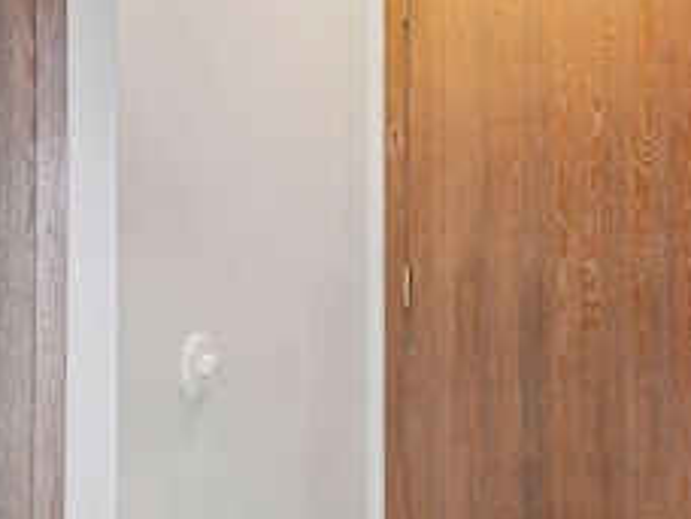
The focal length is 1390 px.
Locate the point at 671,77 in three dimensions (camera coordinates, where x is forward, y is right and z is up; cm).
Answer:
(323, 77, 43)

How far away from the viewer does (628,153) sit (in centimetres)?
327

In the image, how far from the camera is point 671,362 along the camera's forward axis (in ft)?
10.6

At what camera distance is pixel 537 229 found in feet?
11.0

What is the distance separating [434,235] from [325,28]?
22.2 inches

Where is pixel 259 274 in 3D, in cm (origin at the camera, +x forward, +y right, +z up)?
(309, -18, -3)

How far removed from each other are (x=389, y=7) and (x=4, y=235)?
1363mm

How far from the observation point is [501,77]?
339cm

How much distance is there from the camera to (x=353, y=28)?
11.5 feet

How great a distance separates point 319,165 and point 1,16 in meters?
0.99

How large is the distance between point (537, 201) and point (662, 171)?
1.02 ft

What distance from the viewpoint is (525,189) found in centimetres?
336

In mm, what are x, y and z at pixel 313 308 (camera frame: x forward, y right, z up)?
(3318, -70, -114)

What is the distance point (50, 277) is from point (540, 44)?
139cm

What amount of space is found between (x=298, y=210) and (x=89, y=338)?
81 cm

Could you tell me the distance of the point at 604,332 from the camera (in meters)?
3.29

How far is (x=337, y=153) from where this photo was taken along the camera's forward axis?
11.2 ft

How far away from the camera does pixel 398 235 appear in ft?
11.6
